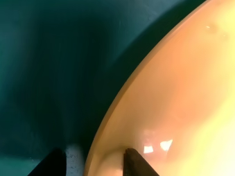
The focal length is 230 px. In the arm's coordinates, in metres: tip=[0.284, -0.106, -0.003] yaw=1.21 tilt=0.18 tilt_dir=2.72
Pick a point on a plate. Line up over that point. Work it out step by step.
Plate: at (219, 92)
Spot straight below the gripper: (92, 158)
Gap right in the picture ≈ 0.051 m
Gap up in the picture ≈ 0.029 m
Picture right, in the arm's axes = (cos(yaw), sin(yaw)) = (cos(1.21), sin(1.21)) = (0.353, 0.936)
Picture up, in the arm's axes = (-sin(yaw), cos(yaw)) = (-0.936, 0.353)
Move = gap right × picture right + gap up × picture up = 0.051 × (0.353, 0.936) + 0.029 × (-0.936, 0.353) = (-0.009, 0.058) m
New position = tip + move = (0.284, -0.106) + (-0.009, 0.058) = (0.275, -0.048) m
Distance to move = √((-0.009)² + 0.058²) = 0.059 m
Lined up to begin with (within 0.02 m)? 0.059 ≥ 0.02, so no
